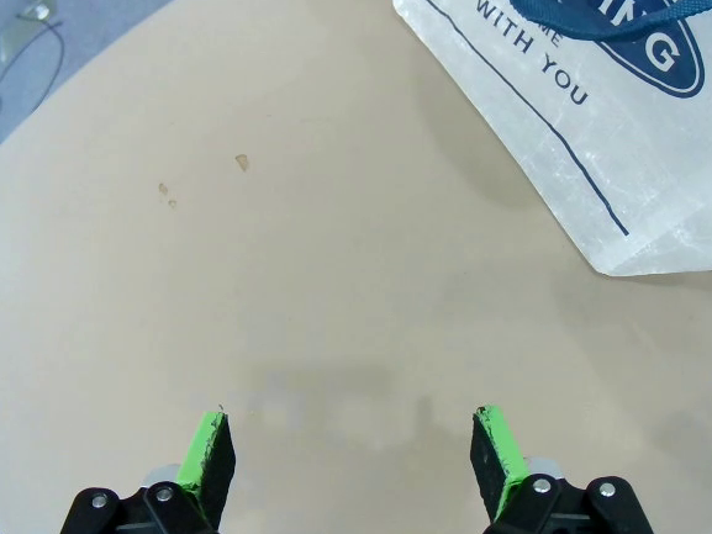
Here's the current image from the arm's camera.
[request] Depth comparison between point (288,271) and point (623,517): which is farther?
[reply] point (288,271)
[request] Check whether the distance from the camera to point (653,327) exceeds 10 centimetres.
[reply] yes
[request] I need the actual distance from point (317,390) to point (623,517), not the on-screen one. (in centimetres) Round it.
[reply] 20 centimetres
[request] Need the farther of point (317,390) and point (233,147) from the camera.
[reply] point (233,147)
